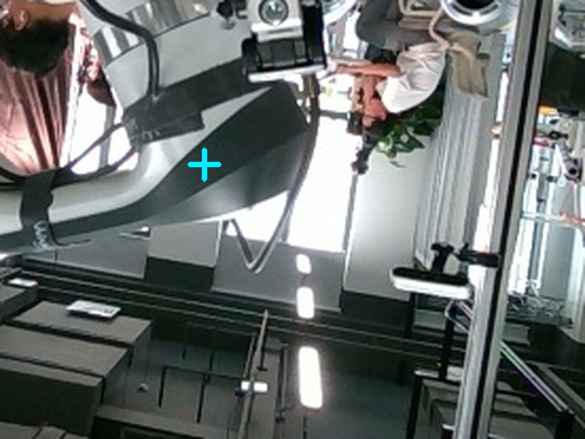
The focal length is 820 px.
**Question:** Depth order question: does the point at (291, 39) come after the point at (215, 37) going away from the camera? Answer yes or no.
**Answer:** No.

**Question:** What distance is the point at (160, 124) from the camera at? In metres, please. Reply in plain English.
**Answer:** Estimated at 0.404 metres.

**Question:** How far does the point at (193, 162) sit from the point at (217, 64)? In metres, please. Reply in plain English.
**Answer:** 0.052 metres or so.

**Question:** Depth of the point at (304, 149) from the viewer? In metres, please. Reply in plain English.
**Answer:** It's about 0.425 metres away.

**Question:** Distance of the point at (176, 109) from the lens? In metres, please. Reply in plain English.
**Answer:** That's 0.401 metres.

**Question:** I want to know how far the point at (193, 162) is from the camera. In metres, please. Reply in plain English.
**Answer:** Close to 0.412 metres.

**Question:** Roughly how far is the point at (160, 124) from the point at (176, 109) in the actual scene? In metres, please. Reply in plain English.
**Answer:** They're about 0.012 metres apart.

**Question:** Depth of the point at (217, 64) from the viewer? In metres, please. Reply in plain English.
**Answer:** That's 0.393 metres.

